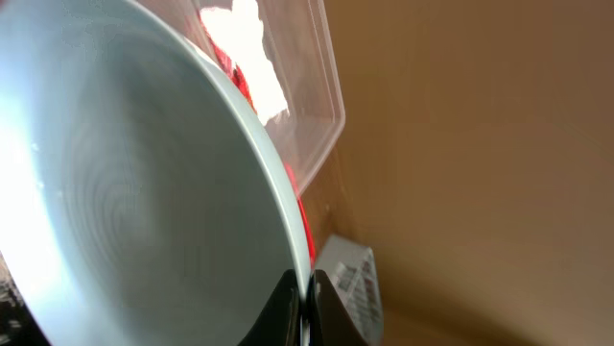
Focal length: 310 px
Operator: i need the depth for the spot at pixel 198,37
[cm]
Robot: The range from the camera to the spot at pixel 198,37 is 32.0 centimetres.
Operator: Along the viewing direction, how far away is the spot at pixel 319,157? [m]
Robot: The estimated depth of the spot at pixel 319,157 from the camera is 0.426 metres.
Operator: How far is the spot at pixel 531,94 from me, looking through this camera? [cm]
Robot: From the lens, the spot at pixel 531,94 is about 44.4 centimetres away.
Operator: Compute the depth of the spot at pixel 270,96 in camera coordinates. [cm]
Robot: Along the camera's viewing axis, the spot at pixel 270,96 is 44.3 centimetres out.
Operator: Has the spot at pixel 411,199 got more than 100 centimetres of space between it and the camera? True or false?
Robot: False
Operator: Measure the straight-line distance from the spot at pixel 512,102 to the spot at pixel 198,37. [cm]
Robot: The spot at pixel 198,37 lies at a distance from the spot at pixel 512,102 of about 44.7 centimetres.
